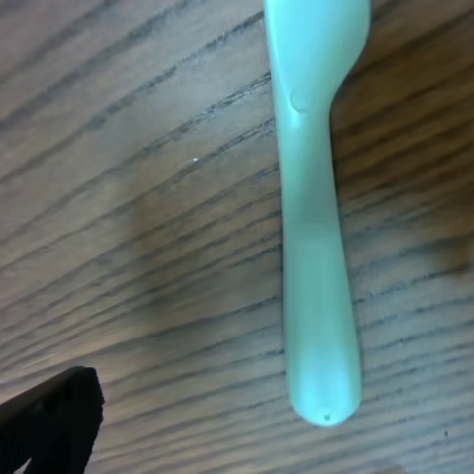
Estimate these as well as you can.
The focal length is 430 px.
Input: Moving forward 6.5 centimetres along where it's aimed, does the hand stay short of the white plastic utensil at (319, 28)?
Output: Nope.
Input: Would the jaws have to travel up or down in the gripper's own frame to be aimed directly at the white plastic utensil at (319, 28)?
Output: Up.
